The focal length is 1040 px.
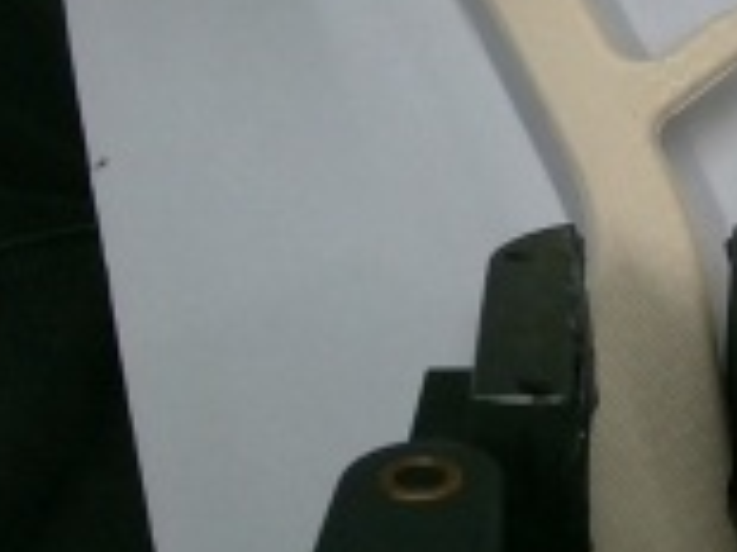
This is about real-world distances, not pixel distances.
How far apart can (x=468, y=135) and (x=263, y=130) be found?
0.029m

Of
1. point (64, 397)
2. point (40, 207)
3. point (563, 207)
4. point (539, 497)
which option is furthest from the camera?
point (40, 207)

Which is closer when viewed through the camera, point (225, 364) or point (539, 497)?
point (539, 497)

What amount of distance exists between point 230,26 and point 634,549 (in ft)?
0.287

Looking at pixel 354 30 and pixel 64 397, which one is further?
pixel 64 397

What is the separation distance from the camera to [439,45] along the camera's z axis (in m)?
0.118

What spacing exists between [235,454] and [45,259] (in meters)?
0.113

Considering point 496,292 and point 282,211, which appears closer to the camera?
point 496,292

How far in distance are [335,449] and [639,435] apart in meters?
0.032

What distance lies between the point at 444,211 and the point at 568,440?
40 mm

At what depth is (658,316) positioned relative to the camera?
92mm

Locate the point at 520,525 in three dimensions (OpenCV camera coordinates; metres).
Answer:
(0.011, 0.017, 0.071)

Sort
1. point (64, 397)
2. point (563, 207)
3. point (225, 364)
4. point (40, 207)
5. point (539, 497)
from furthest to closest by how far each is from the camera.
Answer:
point (40, 207), point (64, 397), point (225, 364), point (563, 207), point (539, 497)

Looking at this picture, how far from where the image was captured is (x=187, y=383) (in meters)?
0.122

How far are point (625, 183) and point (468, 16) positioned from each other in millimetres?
33

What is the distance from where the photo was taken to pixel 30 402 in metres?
0.204

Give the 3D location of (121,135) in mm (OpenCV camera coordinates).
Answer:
(-30, -18, 138)

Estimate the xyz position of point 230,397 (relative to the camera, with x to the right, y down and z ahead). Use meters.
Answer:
(-0.015, 0.013, 0.120)

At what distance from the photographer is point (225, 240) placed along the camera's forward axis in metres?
0.125

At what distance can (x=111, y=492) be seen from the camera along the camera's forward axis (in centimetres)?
19.4

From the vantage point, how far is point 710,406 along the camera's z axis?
0.088 metres

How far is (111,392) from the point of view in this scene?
20.1cm

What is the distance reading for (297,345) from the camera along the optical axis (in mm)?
111
